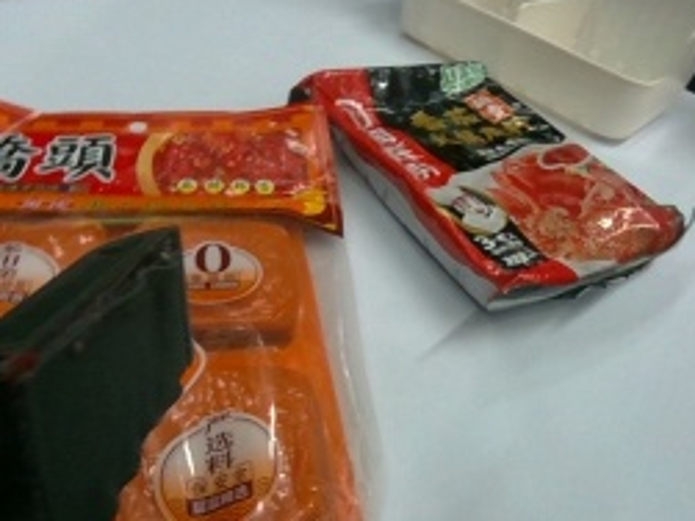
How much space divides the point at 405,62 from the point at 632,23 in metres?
0.200

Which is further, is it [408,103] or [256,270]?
[408,103]

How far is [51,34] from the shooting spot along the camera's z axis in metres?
0.394

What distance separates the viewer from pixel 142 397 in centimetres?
7.8

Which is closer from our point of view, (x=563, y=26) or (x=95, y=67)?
(x=95, y=67)

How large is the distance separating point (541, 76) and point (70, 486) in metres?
0.421

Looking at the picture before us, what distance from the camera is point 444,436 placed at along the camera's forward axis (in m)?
0.216

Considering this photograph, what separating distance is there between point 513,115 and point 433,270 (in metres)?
0.148

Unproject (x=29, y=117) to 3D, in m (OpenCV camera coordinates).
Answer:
(-0.151, -0.068, 0.300)

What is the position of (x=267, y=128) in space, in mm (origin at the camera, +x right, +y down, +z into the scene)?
(-41, -68, 315)

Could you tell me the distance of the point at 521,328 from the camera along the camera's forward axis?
262 mm

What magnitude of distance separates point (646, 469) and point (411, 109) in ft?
0.789

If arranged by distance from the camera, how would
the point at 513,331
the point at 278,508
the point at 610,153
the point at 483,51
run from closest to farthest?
1. the point at 278,508
2. the point at 513,331
3. the point at 610,153
4. the point at 483,51

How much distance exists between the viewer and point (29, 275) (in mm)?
215

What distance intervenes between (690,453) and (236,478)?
17.4cm

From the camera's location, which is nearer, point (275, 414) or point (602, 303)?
point (275, 414)

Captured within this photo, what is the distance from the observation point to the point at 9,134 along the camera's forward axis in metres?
0.290

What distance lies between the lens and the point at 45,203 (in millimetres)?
257

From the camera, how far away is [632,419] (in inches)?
9.17

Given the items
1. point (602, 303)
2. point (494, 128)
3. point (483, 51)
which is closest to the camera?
point (602, 303)

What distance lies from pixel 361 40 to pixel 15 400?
1.510ft

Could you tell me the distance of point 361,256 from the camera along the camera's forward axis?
281 millimetres

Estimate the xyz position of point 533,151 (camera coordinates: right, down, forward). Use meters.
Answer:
(0.106, -0.062, 0.332)
